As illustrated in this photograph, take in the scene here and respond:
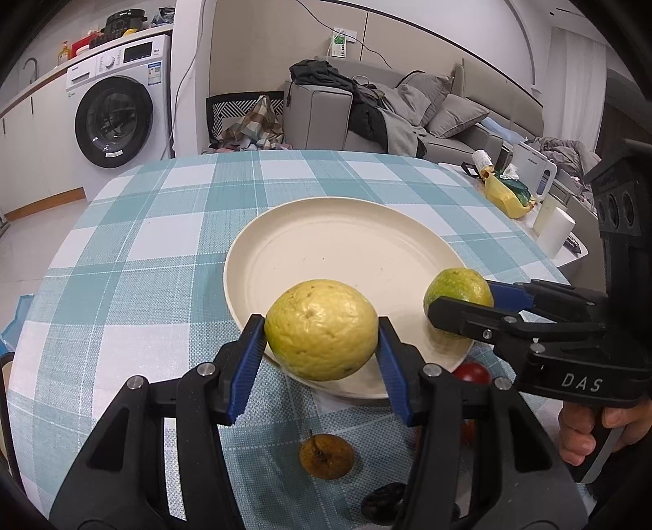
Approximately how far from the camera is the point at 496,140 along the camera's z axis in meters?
1.260

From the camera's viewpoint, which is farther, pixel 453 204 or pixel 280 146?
pixel 280 146

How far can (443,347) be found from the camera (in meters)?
0.154

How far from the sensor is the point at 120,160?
2.853ft

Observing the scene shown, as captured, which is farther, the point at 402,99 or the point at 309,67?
the point at 402,99

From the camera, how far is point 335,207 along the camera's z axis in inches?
9.87

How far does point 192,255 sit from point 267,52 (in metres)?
1.691

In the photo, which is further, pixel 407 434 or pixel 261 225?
pixel 261 225

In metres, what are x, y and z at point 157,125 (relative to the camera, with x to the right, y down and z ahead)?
(-0.769, -0.625, 0.899)

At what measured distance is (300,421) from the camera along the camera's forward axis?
0.388 ft

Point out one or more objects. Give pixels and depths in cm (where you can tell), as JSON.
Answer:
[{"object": "side table", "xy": [566, 257]}, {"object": "pale yellow round fruit", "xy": [321, 329], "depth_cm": 9.0}, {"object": "dark fruit", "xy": [383, 506]}, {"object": "brown fruit", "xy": [326, 456], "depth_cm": 8.7}, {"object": "cream plate", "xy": [326, 253], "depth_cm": 22.0}]

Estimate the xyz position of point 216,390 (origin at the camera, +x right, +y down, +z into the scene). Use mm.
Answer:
(-33, 44, 69)

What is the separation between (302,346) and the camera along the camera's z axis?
0.293ft

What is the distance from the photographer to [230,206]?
270 millimetres

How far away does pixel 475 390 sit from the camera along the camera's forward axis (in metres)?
0.065

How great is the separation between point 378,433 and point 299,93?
4.171 ft

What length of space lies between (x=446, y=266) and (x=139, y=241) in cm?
30.1

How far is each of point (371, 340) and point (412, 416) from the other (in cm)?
3.9
